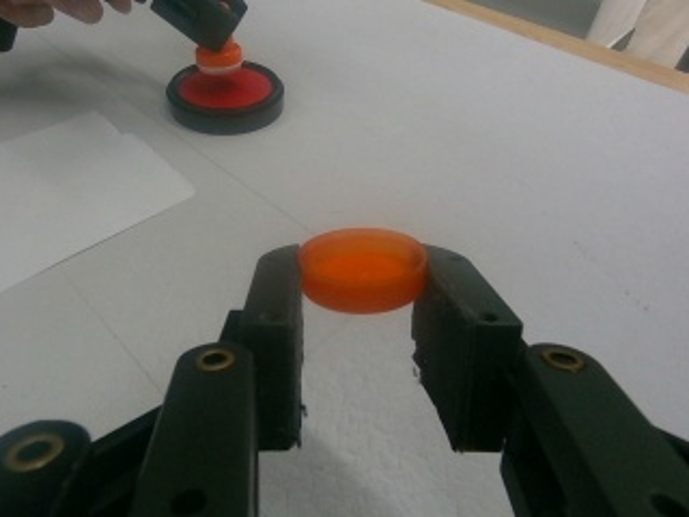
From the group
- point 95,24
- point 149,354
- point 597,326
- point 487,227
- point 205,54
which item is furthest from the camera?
point 95,24

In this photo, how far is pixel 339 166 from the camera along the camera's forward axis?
24.9 cm

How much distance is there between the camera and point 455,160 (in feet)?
0.860

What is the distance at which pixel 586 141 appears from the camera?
11.34 inches

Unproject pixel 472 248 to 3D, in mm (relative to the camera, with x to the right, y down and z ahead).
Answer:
(57, -4, 215)

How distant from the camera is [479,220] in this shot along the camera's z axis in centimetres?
22.8

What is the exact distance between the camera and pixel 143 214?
21.0 cm

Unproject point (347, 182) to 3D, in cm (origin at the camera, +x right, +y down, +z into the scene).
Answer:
(0.1, -3.9, 24.1)

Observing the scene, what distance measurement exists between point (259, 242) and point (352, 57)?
0.654ft

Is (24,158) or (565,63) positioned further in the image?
(565,63)

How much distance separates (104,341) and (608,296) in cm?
20.2

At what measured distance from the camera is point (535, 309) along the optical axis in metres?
0.193

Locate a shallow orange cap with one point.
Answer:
[362, 268]

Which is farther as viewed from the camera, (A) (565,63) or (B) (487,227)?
(A) (565,63)

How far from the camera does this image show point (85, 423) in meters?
0.142

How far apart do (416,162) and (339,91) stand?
0.086m

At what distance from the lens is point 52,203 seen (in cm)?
20.9

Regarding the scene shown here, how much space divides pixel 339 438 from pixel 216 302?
0.231ft
